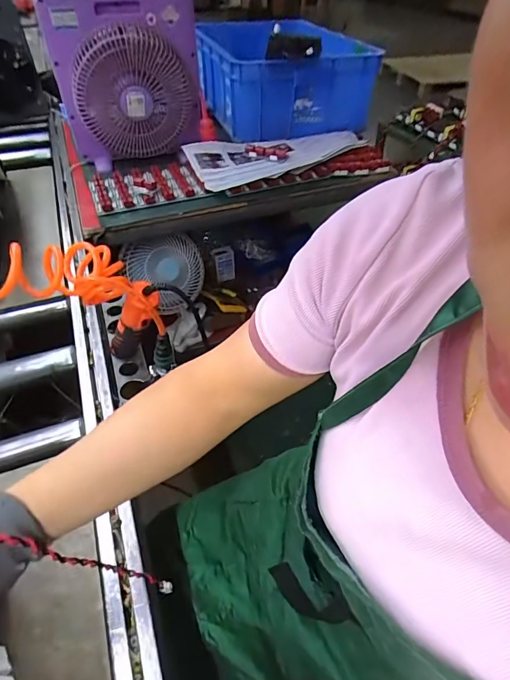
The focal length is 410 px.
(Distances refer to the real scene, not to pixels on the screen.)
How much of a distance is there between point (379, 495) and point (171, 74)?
101.7 centimetres

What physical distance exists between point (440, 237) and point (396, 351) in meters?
0.068

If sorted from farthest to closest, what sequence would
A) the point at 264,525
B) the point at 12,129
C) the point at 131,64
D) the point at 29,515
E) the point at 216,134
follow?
the point at 12,129 > the point at 216,134 > the point at 131,64 > the point at 264,525 > the point at 29,515

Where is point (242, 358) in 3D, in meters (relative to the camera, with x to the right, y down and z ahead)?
(-0.011, 0.016, 0.356)

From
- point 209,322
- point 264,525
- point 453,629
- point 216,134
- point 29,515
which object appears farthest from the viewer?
point 209,322

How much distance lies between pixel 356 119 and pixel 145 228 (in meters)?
0.753

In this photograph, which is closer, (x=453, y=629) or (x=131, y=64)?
(x=453, y=629)

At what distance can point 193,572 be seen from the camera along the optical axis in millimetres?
536

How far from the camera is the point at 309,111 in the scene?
1141mm

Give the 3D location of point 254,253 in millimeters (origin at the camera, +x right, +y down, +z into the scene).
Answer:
(-3, -279, 1322)

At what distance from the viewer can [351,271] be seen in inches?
9.99

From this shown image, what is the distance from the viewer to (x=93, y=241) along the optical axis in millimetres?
854

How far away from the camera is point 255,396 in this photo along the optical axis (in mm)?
371

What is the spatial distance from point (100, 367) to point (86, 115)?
643 millimetres

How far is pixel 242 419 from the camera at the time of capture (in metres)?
0.390

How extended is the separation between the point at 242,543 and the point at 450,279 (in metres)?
0.438

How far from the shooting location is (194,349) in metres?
1.163

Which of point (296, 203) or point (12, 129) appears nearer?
point (296, 203)

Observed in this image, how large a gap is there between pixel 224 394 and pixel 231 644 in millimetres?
313

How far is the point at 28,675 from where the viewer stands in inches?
14.12

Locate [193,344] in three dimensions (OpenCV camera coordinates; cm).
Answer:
(-17.4, 1.2, 115.7)

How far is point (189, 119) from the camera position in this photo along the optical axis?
100.7cm

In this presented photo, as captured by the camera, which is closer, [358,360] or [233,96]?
[358,360]
